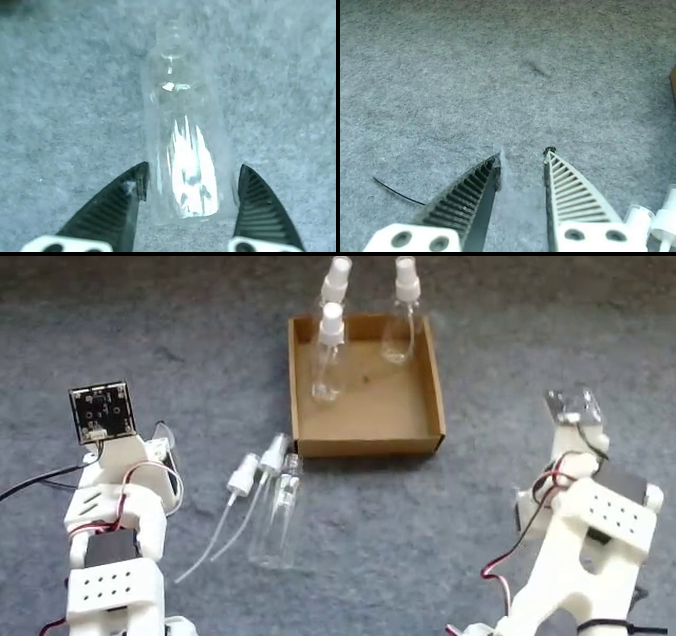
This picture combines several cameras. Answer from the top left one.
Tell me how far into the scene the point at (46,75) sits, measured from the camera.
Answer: 6.0 in
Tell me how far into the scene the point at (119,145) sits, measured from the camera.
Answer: 6.7 in
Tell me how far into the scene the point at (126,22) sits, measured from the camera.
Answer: 5.7 in
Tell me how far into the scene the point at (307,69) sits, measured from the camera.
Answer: 6.3 in
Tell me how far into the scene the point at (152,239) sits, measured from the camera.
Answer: 7.7 in
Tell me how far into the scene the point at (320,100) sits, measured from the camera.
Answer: 6.5 in
